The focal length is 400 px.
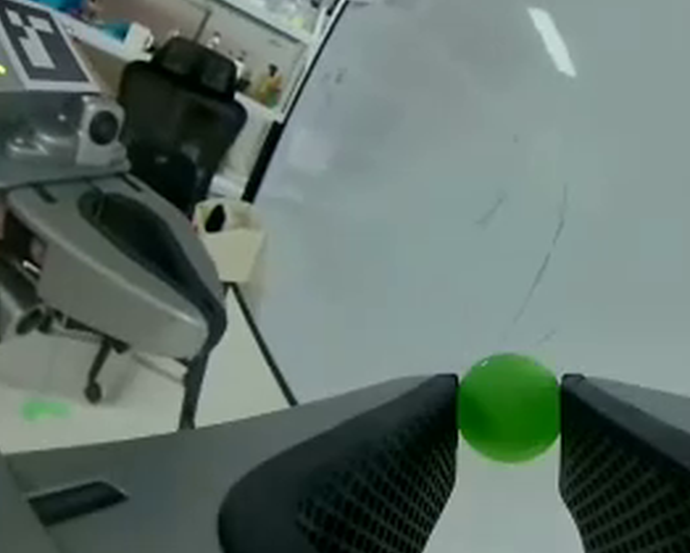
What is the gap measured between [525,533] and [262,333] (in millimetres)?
529

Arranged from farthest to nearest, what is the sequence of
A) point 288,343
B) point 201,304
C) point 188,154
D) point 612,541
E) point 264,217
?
point 188,154 → point 264,217 → point 288,343 → point 201,304 → point 612,541

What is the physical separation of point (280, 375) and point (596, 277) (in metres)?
0.523

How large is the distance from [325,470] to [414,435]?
0.034 meters

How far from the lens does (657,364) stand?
24.0 centimetres

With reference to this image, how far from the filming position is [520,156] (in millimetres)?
344

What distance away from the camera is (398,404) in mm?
103

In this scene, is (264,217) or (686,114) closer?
(686,114)

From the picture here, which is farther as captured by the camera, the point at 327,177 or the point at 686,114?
the point at 327,177

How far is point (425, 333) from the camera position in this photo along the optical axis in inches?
17.03

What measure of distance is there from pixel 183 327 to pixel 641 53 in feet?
1.249

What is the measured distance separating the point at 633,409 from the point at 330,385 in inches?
20.30

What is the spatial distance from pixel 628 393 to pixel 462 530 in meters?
0.386

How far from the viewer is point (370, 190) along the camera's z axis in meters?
0.528

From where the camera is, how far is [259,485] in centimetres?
6.6

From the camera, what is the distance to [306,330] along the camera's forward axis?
624 millimetres

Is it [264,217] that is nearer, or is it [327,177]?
[327,177]

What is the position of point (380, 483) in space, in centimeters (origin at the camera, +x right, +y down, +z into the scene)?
(0.5, 4.3, 8.5)

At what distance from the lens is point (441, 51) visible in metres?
0.447

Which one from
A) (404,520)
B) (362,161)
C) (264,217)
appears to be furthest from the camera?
(264,217)

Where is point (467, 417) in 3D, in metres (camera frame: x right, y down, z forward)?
(0.033, 0.042, 0.114)

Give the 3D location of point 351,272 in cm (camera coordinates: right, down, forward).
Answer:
(0.8, -0.5, 54.5)

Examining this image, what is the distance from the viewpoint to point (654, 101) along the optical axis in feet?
0.769
